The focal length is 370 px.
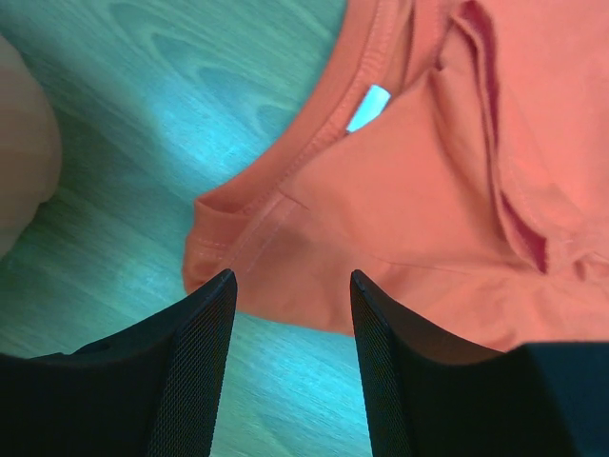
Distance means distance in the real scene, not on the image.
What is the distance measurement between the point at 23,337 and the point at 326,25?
0.23 metres

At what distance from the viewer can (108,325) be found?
0.20m

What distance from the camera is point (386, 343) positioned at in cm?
8.1

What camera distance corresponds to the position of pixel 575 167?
230mm

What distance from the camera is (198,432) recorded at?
0.10m

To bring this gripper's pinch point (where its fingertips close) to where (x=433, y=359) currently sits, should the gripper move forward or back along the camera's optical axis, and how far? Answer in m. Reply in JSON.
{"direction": "back", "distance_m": 0.086}

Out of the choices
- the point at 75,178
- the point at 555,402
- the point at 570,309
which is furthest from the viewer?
the point at 570,309

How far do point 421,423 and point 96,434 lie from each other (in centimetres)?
5.0

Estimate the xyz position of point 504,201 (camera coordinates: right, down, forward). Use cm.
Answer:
(10.9, -1.8, 20.5)

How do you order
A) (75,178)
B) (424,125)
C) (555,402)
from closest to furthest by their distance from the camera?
(555,402), (75,178), (424,125)

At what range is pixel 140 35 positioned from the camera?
187 mm

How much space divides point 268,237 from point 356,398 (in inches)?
4.53

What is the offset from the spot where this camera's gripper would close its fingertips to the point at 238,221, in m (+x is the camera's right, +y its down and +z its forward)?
(-0.029, -0.025, 0.041)

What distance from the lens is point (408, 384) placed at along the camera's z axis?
0.06 m

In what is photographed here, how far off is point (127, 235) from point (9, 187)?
0.207 feet

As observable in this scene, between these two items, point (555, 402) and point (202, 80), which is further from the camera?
point (202, 80)

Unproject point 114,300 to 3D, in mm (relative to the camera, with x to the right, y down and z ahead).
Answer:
(-103, 36, 199)

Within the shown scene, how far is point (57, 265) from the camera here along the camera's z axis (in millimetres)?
193

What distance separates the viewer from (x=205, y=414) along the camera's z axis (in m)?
0.10

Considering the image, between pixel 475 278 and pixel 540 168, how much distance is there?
78 mm

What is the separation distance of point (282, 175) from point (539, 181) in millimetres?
159

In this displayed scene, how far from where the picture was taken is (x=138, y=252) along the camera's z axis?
7.78 inches

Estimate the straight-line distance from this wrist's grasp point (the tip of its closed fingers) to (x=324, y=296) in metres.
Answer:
0.06

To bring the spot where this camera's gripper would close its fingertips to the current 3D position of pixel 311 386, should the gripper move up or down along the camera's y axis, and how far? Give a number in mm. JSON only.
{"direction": "down", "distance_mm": 72}

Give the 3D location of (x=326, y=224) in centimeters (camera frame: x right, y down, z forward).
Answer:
(1.0, -0.5, 19.7)

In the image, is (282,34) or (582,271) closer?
(282,34)

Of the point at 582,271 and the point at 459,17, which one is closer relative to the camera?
the point at 459,17
